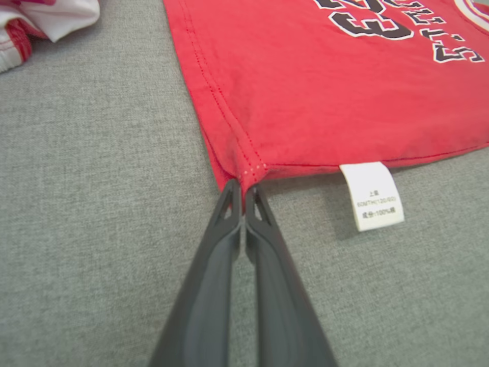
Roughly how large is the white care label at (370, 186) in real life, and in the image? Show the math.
Actual span ≈ 3.1 cm
Edges: (364, 163), (382, 227)
Apparent span = √((382 - 364)² + (227 - 163)²) = 66 px
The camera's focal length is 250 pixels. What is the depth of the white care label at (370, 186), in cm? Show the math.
Depth = focal length · actual span / apparent span = 250 · 3.1 / 66 = 11.7 cm
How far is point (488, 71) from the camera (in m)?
0.212
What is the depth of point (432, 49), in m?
0.210
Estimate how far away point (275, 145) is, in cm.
13.1
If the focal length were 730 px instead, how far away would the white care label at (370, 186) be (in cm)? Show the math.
Depth = focal length · actual span / apparent span = 730 · 3.1 / 66 = 34.3 cm
